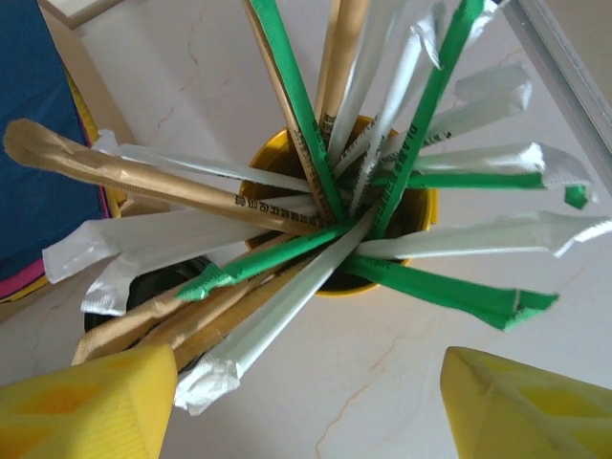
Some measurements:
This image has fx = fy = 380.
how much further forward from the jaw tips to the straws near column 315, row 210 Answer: Roughly 133 millimeters.
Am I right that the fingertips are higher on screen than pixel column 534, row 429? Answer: Yes.
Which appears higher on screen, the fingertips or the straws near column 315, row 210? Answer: The straws near column 315, row 210.
